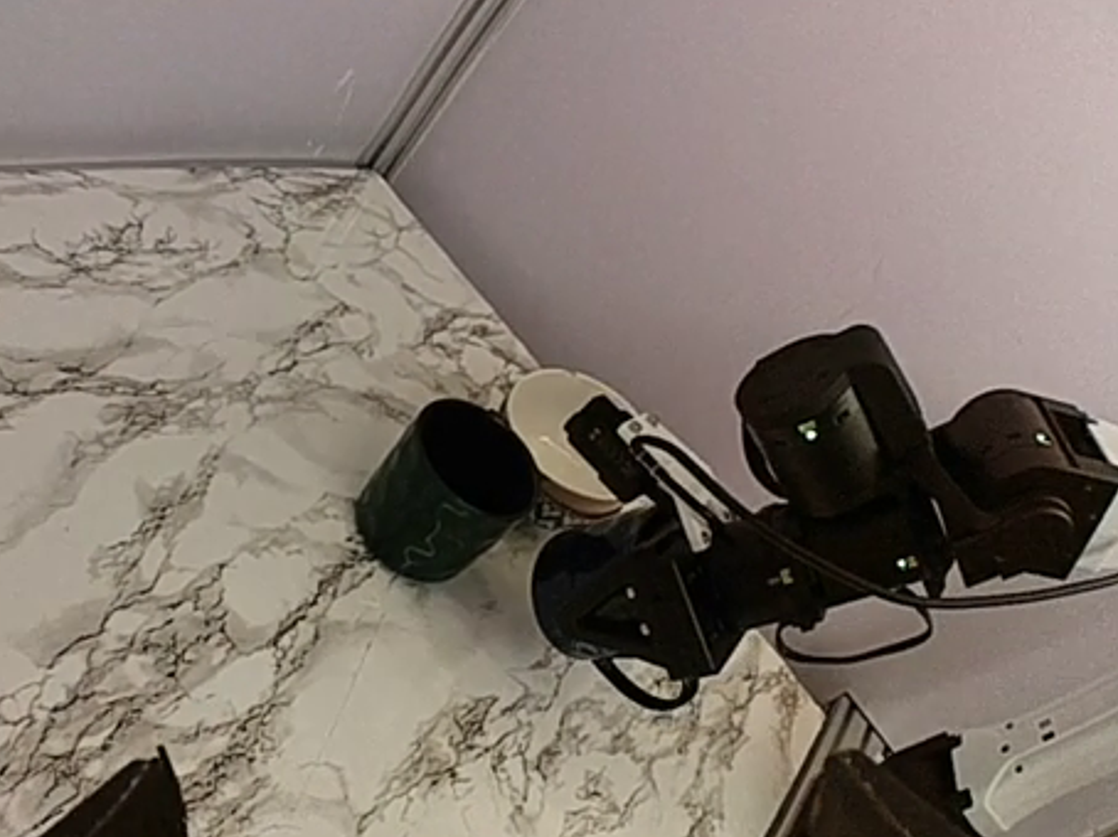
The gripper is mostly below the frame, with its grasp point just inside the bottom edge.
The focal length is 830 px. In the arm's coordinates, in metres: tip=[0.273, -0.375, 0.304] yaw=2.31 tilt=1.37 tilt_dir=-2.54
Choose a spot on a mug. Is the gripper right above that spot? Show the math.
Mug: pixel (486, 471)
Where the gripper would land: below the picture
Error right in the picture ~ 0.155 m
Error up in the picture ~ 0.343 m
Picture right, in the arm's axes = (cos(yaw), sin(yaw)) = (cos(2.31), sin(2.31)) = (-0.674, 0.739)
Picture up, in the arm's axes = (-sin(yaw), cos(yaw)) = (-0.739, -0.674)
Move = error right * picture right + error up * picture up = 0.155 * (-0.674, 0.739) + 0.343 * (-0.739, -0.674) = (-0.358, -0.117) m
New position = tip + move = (0.273, -0.375) + (-0.358, -0.117) = (-0.085, -0.492) m
Distance to move = sqrt((-0.358)**2 + (-0.117)**2) = 0.377 m
Lined up (within 0.02 m)? 0.377 >= 0.02, so no
